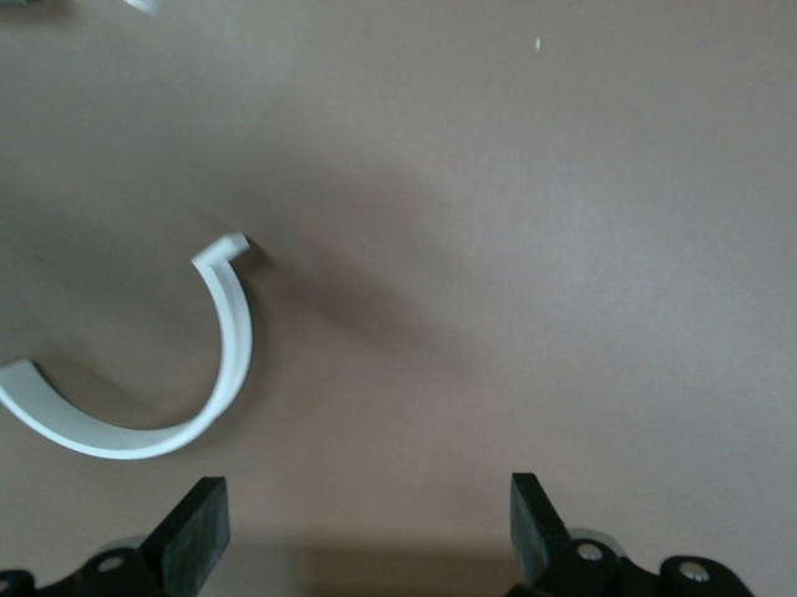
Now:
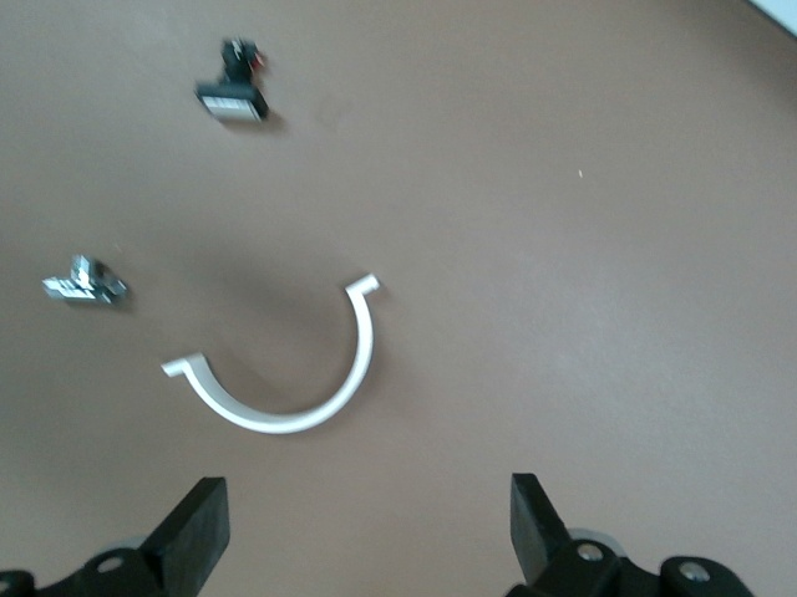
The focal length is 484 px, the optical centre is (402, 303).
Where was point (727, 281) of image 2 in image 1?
[768, 194]
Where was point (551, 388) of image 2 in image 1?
[507, 369]
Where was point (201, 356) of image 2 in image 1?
[28, 365]
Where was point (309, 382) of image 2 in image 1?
[178, 384]
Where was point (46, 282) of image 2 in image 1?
out of view
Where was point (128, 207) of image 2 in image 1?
out of view
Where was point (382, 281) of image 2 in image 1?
[253, 239]
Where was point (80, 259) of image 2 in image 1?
out of view
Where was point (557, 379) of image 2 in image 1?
[516, 356]
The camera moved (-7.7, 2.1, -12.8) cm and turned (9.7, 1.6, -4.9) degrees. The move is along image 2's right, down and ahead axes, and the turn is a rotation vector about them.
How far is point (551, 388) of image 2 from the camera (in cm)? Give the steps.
In image 1: (507, 369)
Lens distortion: small
With the camera's turn undone = (507, 369) rotated by (-9.7, -1.6, 4.9) degrees = (487, 463)
Parallax in y = 463 - 388 = 75 px
Pixels from centre = 463 - 303 = 160 px
Depth = (focal length * move down - pixels from centre * move ahead) / parallax = (484 * 2.1 - 160 * (-12.8)) / 75 = (1016.4 - (-2048)) / 75 = 3064.4 / 75 = 40.9 cm
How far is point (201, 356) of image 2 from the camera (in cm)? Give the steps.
In image 1: (28, 365)
Lens distortion: small
With the camera's turn undone = (28, 365) rotated by (-9.7, -1.6, 4.9) degrees = (-14, 418)
Parallax in x = -14 - 201 = -215 px
Pixels from centre = -14 - 402 = -416 px
Depth = (focal length * move right - pixels from centre * move ahead) / parallax = (484 * (-7.7) - (-416) * (-12.8)) / (-215) = (-3726.8 - 5324.8) / (-215) = -9051.6 / (-215) = 42.1 cm
